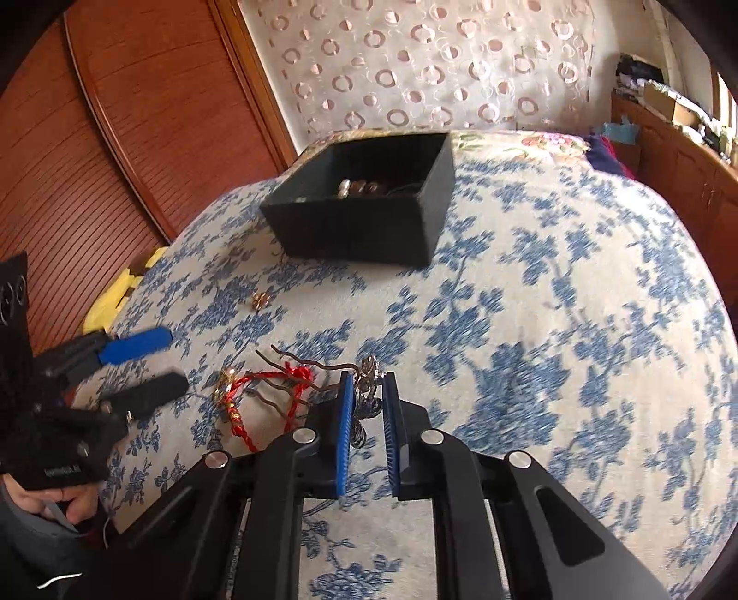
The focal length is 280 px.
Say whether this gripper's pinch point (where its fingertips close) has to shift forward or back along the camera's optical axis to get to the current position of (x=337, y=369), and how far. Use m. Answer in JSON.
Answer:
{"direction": "forward", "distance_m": 0.030}

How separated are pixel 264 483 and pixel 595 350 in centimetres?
16.6

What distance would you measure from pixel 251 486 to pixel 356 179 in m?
0.282

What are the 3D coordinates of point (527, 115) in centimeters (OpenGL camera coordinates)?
(109.0, 133.3, -135.2)

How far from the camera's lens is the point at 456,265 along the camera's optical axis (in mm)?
186

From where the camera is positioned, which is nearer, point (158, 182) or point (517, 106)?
point (158, 182)

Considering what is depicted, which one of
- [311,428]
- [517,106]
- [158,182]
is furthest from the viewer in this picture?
[517,106]

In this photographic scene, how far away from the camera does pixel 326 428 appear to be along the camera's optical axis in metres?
0.085

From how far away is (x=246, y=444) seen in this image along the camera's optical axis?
14.0cm

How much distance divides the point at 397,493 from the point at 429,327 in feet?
0.352

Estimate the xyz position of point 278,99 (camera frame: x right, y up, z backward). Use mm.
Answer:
(-715, 1710, -1734)

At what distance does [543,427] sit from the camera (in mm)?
108

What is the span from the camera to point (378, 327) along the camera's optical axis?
6.70 inches

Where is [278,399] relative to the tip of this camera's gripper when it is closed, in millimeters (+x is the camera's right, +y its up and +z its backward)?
(-53, -15, -27)

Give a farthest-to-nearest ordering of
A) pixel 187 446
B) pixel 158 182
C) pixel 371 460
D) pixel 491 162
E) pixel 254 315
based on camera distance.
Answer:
pixel 158 182 > pixel 491 162 > pixel 254 315 > pixel 187 446 > pixel 371 460

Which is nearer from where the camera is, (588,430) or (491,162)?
(588,430)

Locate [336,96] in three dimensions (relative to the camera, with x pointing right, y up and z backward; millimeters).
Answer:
(-232, 1596, -1662)

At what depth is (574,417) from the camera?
0.342 feet

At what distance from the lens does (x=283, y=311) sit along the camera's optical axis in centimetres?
20.0

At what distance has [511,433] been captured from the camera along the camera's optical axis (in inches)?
4.38

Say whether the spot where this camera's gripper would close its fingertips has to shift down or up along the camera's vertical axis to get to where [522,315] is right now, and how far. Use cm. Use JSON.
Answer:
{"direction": "up", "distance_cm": 3.5}

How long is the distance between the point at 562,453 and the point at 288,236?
0.232 meters

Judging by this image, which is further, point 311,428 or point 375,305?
point 375,305

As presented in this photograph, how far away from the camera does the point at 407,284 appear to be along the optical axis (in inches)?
7.33

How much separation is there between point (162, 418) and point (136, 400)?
88mm

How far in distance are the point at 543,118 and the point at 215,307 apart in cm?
216.0

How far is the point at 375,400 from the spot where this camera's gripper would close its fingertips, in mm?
6
